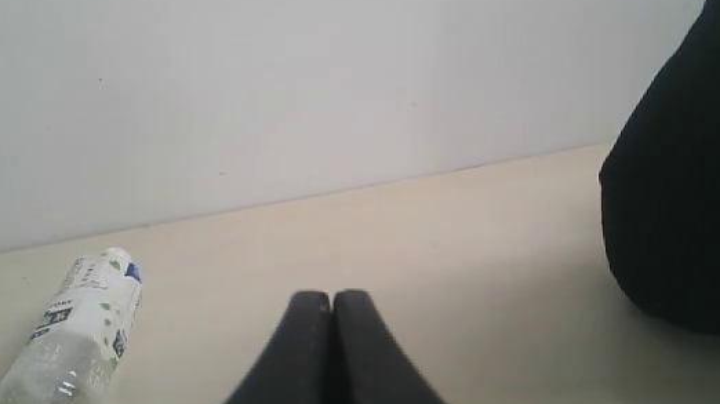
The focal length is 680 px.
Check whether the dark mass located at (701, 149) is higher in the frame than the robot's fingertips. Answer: yes
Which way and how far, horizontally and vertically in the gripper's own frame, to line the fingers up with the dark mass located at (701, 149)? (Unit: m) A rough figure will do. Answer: right: 0.18 metres / down: 0.04 metres
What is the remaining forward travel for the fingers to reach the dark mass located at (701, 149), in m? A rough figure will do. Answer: about 0.21 metres
